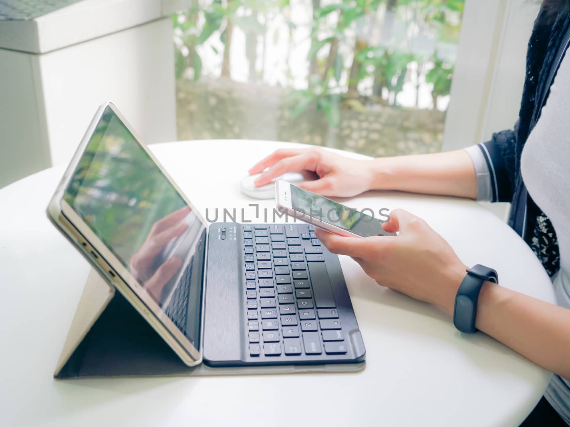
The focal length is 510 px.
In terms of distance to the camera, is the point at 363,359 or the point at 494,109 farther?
the point at 494,109

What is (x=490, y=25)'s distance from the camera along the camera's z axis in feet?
4.40

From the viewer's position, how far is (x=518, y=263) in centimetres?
65

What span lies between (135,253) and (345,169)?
413 mm

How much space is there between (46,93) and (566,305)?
1018mm

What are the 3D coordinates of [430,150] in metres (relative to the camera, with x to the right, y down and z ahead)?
(0.47, -0.21, 1.64)

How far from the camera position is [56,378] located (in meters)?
0.45

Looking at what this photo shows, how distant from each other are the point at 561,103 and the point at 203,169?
0.55 meters

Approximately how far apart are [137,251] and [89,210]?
0.21 ft

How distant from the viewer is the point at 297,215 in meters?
0.57

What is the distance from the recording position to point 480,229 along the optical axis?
2.37ft

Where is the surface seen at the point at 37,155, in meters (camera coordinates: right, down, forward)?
(-0.54, -0.13, 1.12)

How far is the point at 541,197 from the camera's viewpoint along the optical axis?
2.37 feet

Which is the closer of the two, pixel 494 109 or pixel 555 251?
pixel 555 251

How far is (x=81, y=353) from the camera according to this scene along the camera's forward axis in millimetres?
465

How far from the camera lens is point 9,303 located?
0.55 metres

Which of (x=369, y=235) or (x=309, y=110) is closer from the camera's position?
(x=369, y=235)

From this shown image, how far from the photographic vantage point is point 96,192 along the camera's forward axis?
0.44 metres

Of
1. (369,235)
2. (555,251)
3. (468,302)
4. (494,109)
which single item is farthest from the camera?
(494,109)

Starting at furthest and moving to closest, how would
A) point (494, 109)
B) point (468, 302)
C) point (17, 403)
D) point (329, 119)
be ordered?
point (329, 119) → point (494, 109) → point (468, 302) → point (17, 403)

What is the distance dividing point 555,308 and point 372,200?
1.07ft

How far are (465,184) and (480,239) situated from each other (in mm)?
139

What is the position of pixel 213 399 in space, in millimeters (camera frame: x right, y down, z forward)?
(-61, 161, 438)
